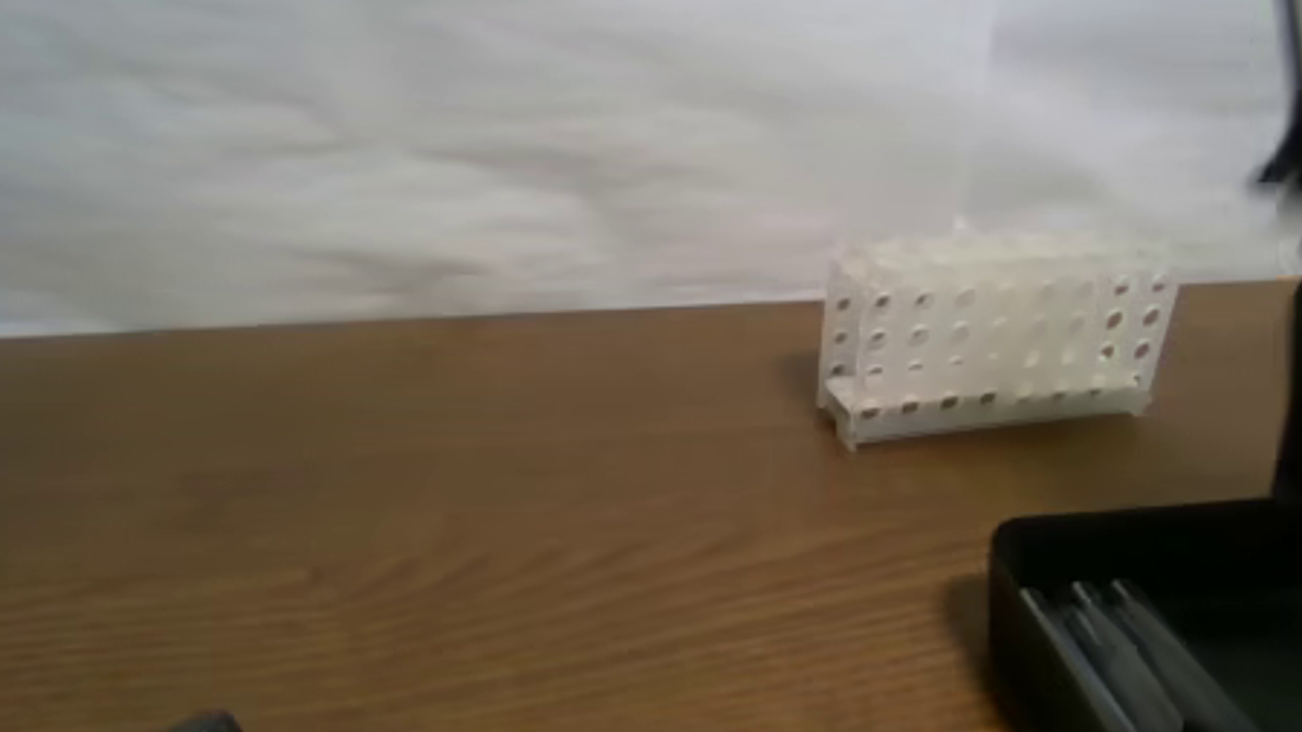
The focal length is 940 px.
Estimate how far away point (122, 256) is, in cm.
55.3
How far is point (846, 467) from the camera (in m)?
0.465
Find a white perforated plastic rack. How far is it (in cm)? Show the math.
Position in the image: (988, 328)
Endpoints: (823, 350), (1170, 308)
Size in pixels = √((1170 − 823)² + (350 − 308)²) = 350 px
Actual size ≈ 18.1 cm
Distance = focal length × actual size ÷ size in pixels = 940 × 18.1 ÷ 350 = 48.6 cm
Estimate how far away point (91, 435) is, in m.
0.471
